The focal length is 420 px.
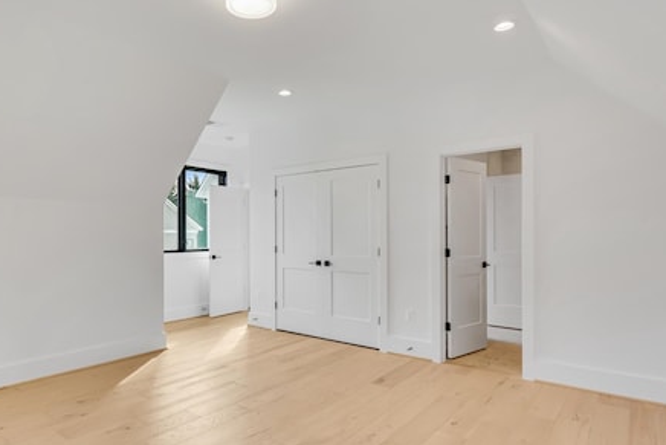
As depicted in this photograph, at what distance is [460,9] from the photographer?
270 cm

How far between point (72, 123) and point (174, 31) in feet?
3.67

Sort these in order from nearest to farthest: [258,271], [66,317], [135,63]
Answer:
[135,63], [66,317], [258,271]

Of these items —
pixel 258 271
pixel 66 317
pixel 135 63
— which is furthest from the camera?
pixel 258 271

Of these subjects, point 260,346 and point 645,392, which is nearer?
point 645,392

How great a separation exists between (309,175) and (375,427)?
298 centimetres

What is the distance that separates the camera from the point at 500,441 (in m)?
2.60

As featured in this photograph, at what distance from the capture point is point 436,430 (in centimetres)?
269

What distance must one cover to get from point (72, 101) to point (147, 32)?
0.80 meters

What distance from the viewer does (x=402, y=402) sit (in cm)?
310

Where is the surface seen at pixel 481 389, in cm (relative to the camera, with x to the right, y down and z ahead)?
(113, 131, 346)

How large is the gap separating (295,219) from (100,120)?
2.49 m

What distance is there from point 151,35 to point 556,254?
136 inches

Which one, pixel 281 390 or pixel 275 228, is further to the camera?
pixel 275 228

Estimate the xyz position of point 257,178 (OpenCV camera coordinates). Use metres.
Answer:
(-1.00, -0.57, 5.35)

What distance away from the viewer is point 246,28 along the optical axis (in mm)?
2728

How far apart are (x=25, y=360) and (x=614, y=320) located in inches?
184

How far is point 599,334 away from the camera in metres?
3.51

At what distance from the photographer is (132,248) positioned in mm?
4033

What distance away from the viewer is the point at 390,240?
444 centimetres

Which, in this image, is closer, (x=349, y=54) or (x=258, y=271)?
(x=349, y=54)

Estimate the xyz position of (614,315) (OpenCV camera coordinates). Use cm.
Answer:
(206, 71, 346)

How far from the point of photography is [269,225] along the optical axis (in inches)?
207
